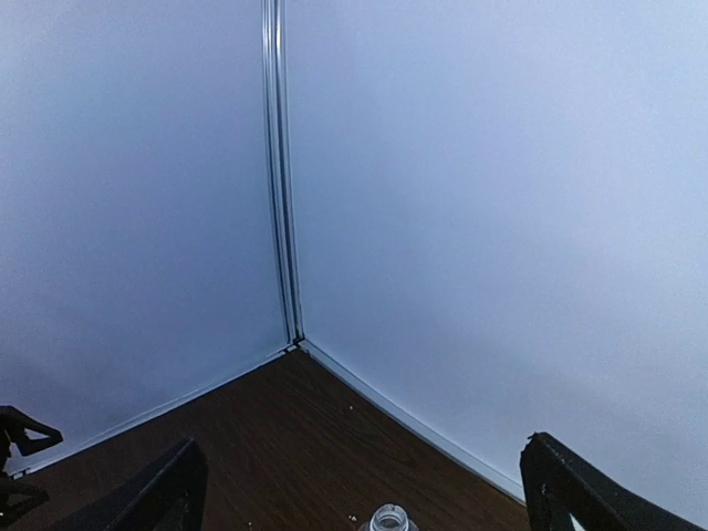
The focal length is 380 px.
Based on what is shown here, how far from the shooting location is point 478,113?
0.367 meters

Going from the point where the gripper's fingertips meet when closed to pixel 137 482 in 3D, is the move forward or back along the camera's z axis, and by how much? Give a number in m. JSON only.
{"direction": "back", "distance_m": 0.028}

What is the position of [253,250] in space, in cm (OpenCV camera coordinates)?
(-20.1, -2.4, 69.7)

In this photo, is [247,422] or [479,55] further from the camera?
[247,422]

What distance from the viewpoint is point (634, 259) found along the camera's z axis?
11.33 inches

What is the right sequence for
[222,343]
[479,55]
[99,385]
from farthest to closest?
[222,343] → [99,385] → [479,55]

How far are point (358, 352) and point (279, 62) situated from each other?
1.760 ft

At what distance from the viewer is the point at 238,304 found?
0.710m

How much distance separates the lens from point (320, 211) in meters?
0.633

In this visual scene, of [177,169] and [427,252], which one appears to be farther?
[177,169]

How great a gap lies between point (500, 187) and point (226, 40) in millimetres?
478

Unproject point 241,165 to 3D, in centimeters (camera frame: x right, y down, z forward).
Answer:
(-20.5, -17.1, 61.9)

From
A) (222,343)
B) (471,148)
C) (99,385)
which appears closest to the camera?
(471,148)

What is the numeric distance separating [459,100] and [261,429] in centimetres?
56.3

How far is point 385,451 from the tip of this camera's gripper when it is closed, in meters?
0.503

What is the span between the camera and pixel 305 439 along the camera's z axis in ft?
1.811

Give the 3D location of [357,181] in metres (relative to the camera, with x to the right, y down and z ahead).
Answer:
(-0.002, -0.119, 0.543)

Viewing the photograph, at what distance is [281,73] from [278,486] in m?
0.659

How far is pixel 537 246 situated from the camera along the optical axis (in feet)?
1.200

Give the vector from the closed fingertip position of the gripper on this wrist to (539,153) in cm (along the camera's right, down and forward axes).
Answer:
(17.7, -16.4, 24.1)

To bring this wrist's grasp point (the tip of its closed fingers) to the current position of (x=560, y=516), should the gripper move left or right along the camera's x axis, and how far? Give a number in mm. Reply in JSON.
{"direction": "right", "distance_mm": 51}

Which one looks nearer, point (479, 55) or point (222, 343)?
point (479, 55)

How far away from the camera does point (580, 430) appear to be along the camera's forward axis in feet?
1.225

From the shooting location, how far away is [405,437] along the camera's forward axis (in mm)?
558

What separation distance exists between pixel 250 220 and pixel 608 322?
58.9 centimetres

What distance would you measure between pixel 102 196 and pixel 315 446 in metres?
0.505

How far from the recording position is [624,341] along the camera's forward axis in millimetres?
314
